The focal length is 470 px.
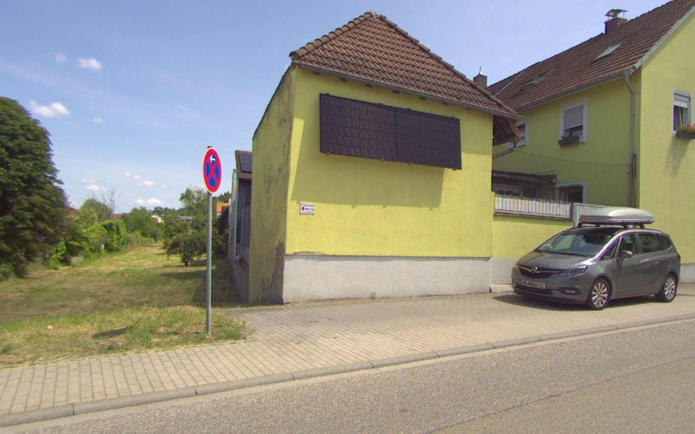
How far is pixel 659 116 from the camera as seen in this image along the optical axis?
47.9 ft

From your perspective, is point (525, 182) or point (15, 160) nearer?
point (525, 182)

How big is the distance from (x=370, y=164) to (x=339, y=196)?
3.16ft

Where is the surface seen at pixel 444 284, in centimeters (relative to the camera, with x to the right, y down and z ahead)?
(221, 148, 1065)

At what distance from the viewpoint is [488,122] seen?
37.4 ft

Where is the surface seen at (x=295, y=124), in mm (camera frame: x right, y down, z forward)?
(-987, -1710, 9004)

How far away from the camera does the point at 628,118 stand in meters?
14.2

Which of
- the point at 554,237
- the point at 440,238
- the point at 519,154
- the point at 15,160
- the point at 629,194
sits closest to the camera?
the point at 440,238

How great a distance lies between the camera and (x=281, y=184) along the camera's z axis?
9230 millimetres

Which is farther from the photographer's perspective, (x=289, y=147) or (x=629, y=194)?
(x=629, y=194)

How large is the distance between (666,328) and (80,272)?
121 feet

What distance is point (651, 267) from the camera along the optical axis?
10660 mm

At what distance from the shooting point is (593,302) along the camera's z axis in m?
9.53

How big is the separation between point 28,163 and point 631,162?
3489 centimetres

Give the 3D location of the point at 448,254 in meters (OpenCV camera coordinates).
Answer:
(2.31, 0.83, 10.72)

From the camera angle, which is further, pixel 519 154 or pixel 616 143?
pixel 519 154

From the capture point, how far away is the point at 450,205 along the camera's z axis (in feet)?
35.1

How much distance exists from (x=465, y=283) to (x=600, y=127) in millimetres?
8024

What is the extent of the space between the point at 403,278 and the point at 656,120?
33.3ft

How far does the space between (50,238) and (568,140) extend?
1634 inches

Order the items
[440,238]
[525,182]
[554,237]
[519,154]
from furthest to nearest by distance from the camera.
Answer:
[519,154], [525,182], [554,237], [440,238]

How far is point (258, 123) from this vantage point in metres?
13.9

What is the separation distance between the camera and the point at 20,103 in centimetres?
3412
